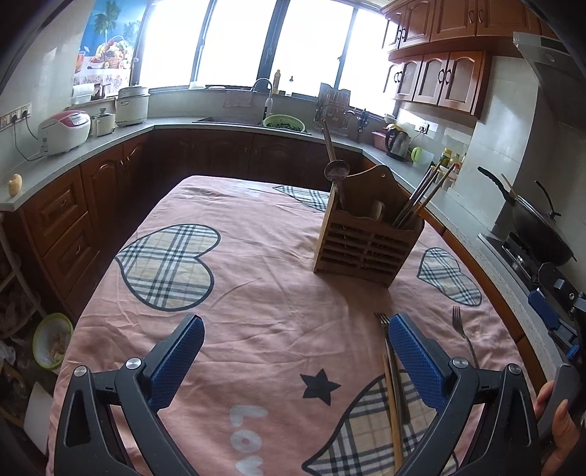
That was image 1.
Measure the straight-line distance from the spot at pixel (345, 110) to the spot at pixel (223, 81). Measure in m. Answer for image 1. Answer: 1.146
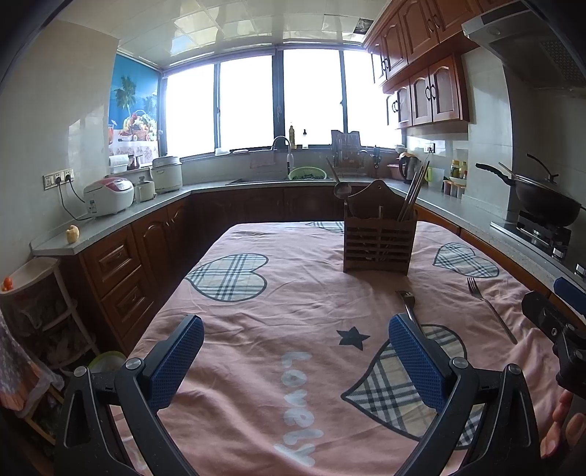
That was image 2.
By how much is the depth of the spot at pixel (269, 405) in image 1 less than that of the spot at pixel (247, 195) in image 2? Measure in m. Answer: 1.384
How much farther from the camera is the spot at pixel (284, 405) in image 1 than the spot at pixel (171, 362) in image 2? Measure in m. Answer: 0.124
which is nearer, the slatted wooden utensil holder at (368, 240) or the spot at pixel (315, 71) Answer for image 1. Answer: slatted wooden utensil holder at (368, 240)
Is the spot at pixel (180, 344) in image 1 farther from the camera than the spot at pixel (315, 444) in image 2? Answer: No.
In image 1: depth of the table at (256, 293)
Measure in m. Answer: 0.310
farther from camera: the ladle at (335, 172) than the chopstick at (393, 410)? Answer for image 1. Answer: Yes.
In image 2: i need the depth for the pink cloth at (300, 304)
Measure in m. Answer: 0.367
